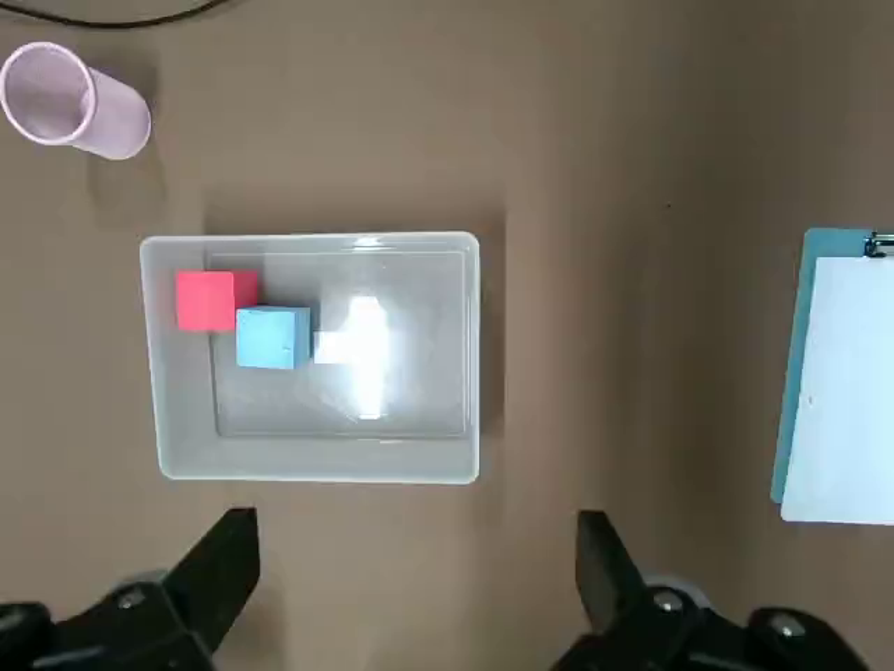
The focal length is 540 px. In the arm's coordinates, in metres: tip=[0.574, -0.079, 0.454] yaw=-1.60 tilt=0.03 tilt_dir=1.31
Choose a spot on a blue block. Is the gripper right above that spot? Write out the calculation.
Blue block: at (271, 334)
Spot straight below the gripper: (461, 340)
Error right in the picture ~ -0.192 m
Error up in the picture ~ 0.012 m
Picture right, in the arm's axes = (cos(yaw), sin(yaw)) = (cos(-1.60), sin(-1.60)) = (-0.029, -1.000)
Picture up, in the arm's axes = (-sin(yaw), cos(yaw)) = (1.000, -0.029)
Move = error right * picture right + error up * picture up = -0.192 * (-0.029, -1.000) + 0.012 * (1.000, -0.029) = (0.018, 0.192) m
Goal = tip + move = (0.574, -0.079) + (0.018, 0.192) = (0.592, 0.113) m
Distance to move = sqrt(0.018**2 + 0.192**2) = 0.193 m
Lined up (within 0.02 m)? 0.193 >= 0.02, so no
